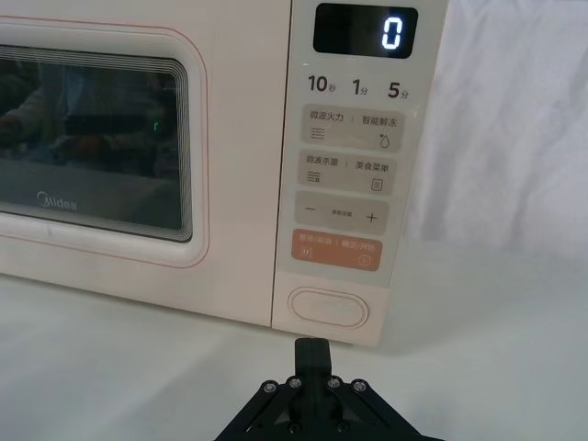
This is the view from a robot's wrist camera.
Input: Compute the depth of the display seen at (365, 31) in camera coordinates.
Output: 19.0 centimetres.
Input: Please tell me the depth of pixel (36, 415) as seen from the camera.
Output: 21.0 centimetres.
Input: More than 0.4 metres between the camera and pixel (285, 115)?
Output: No.
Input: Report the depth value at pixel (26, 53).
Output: 23.7 centimetres.
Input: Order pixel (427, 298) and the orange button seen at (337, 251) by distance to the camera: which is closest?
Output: The orange button seen at (337, 251).
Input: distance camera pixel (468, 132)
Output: 49.6 centimetres.
